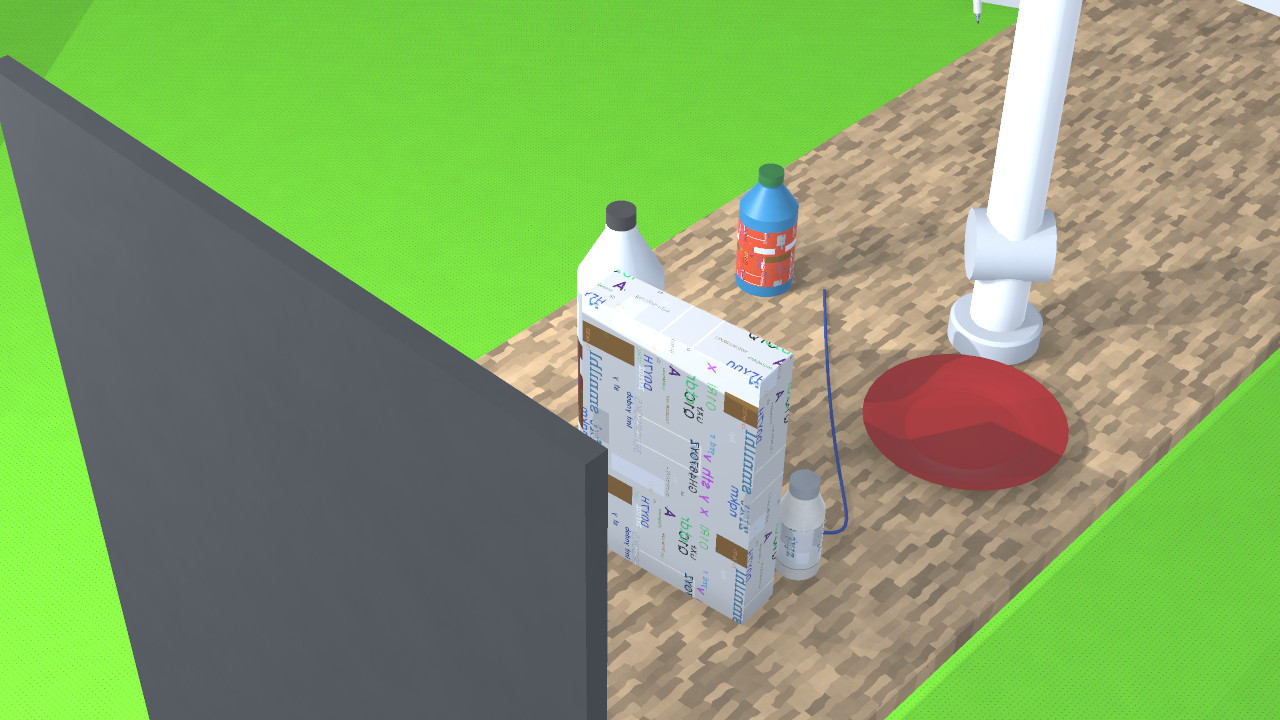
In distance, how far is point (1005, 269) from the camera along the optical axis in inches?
78.69

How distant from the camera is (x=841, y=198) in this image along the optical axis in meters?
2.329

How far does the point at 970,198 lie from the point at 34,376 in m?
1.924

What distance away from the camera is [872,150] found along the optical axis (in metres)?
2.416

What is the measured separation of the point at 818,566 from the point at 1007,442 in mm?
291

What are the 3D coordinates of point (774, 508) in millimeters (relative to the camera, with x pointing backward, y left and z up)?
(-1709, -127, -140)

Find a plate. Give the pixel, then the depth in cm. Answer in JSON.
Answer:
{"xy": [965, 422], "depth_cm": 199.4}

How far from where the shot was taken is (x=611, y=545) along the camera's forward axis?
183.6cm

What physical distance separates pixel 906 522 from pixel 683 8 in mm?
2864

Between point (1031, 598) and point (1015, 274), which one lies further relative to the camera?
point (1031, 598)

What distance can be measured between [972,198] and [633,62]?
2.110m

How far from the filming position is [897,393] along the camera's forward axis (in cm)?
201.9

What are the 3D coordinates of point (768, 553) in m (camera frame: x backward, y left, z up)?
(-1.744, -0.124, -0.186)

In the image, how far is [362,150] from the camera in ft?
13.207

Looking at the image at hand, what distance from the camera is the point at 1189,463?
129.11 inches

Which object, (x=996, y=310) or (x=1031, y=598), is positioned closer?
(x=996, y=310)

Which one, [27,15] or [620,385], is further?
[27,15]

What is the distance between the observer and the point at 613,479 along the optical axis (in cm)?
177.5
